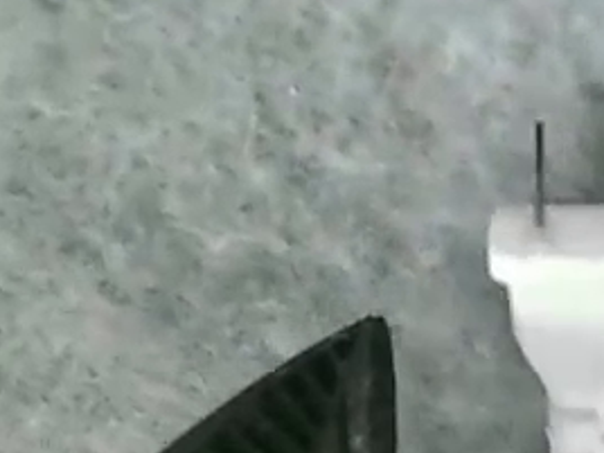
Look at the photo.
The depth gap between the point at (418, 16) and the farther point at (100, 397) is 5.4 centimetres.
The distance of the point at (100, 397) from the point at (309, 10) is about 8.0 centimetres.
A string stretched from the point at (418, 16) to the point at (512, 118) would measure 1.7 centimetres.
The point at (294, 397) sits 11.3 centimetres from the camera.
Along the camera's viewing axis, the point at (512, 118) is 12.2 centimetres out.
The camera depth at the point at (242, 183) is 14.2 centimetres.
